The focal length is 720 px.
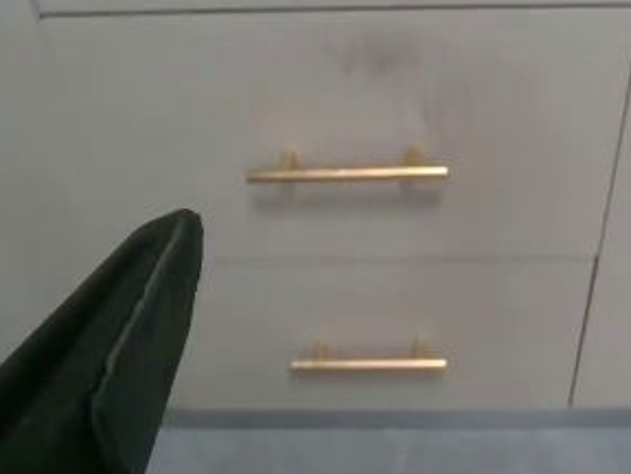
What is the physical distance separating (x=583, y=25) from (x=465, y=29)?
0.267ft

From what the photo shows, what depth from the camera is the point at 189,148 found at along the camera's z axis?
0.577 meters

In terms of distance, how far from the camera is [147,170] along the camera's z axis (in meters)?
0.597

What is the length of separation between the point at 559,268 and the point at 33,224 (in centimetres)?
46.2

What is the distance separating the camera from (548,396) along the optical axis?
77.1cm

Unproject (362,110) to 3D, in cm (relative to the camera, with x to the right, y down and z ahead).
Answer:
(3.6, -9.4, 53.7)

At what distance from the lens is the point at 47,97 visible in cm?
55.7

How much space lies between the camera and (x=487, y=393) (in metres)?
0.777

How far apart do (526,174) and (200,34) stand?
0.268m

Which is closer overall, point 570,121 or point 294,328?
point 570,121

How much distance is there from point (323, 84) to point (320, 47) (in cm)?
3.0

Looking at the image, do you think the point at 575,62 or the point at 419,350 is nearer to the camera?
the point at 575,62

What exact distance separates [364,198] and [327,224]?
4.4 centimetres

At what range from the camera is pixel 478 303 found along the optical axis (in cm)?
67.4

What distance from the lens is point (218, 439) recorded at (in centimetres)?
90.4

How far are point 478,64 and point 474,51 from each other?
11mm

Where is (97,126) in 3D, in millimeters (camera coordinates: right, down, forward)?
(-161, -83, 570)

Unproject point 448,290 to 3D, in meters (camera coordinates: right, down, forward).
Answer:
(0.125, 0.050, 0.665)

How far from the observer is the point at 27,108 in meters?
0.566

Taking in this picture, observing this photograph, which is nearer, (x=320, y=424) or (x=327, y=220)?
(x=327, y=220)

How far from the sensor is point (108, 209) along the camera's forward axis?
0.629 m
